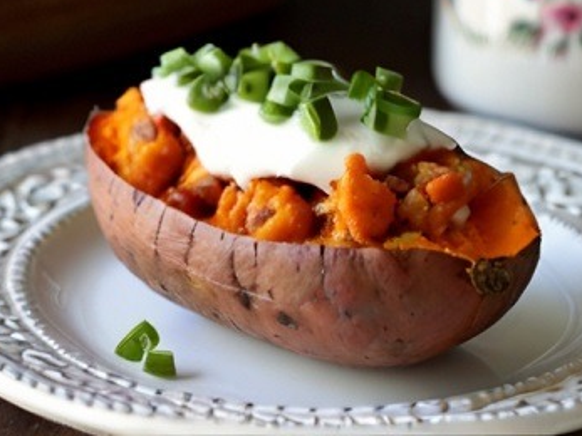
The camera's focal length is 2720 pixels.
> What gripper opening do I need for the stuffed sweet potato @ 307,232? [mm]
66 mm
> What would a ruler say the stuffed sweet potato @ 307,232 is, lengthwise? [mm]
111 mm
